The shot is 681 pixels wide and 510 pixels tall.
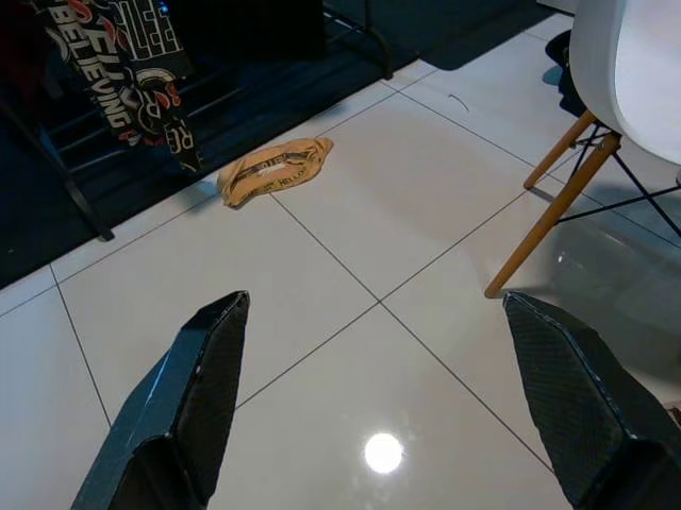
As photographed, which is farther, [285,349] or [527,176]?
[527,176]

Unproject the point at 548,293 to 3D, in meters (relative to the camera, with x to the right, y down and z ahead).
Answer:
(0.440, 0.092, 0.927)

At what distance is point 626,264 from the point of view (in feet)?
3.132

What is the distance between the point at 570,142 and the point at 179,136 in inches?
34.86

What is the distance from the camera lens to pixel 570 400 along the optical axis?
0.082 meters

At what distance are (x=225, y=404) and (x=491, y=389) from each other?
82.4 centimetres

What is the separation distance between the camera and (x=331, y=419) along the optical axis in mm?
811

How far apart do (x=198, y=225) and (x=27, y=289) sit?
17.08 inches

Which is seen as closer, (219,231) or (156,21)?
(156,21)

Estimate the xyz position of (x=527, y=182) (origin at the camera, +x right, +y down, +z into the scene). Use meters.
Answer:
(0.465, -0.174, 1.094)

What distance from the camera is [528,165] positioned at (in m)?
1.159

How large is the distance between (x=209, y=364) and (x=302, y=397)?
2.641 feet

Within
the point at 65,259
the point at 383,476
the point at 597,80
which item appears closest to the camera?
the point at 597,80

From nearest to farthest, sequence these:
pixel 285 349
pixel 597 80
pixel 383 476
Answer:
1. pixel 597 80
2. pixel 383 476
3. pixel 285 349

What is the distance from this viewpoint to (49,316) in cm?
99.8

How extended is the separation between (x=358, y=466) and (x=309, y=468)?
3.42 inches

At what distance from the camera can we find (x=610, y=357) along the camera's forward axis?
0.081 m

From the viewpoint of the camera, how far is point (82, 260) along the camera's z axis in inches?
43.08

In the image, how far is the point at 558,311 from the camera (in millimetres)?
95

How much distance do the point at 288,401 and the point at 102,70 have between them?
0.844 metres

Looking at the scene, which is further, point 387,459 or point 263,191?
point 263,191

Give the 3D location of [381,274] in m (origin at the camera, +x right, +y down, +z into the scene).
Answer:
(0.087, 0.055, 0.992)

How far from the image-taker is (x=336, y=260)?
102.6 cm
